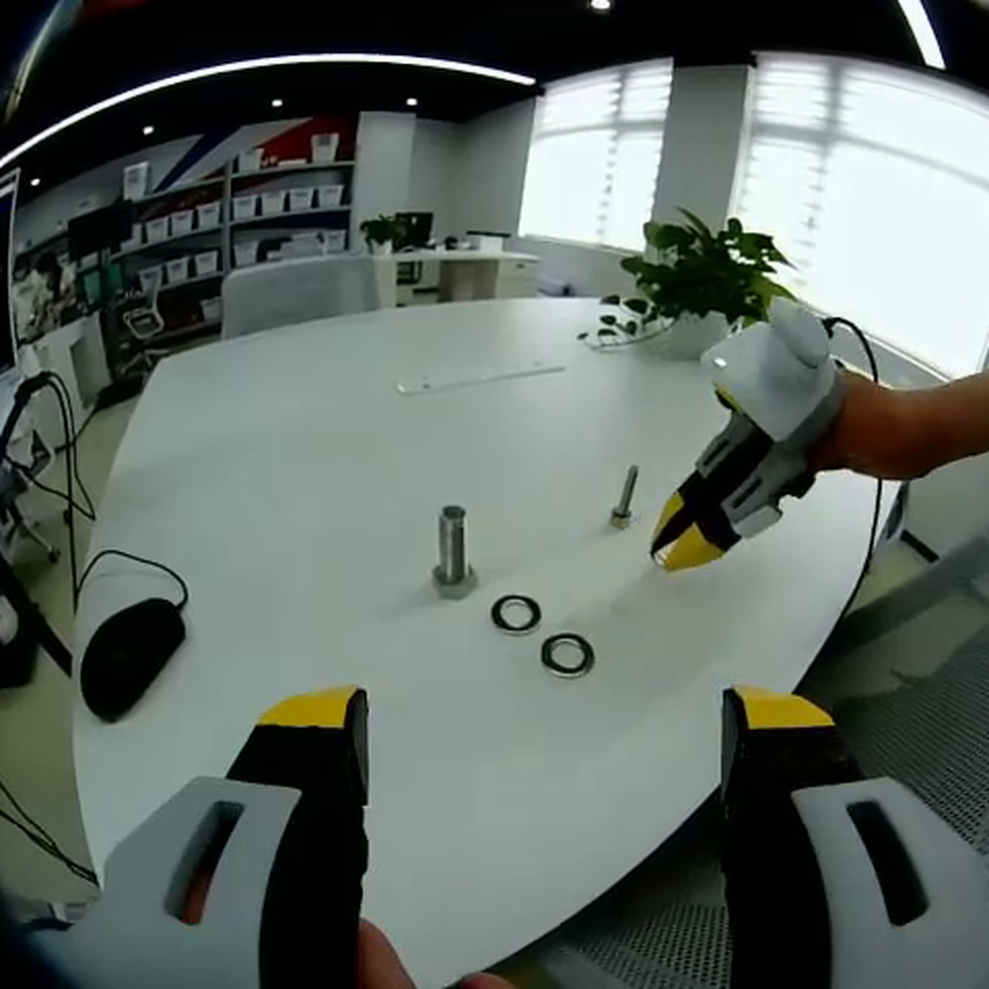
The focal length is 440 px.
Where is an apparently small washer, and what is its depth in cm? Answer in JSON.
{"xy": [563, 637], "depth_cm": 29.3}
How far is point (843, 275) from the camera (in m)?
1.856
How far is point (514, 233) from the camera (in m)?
3.839
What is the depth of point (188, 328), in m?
3.144
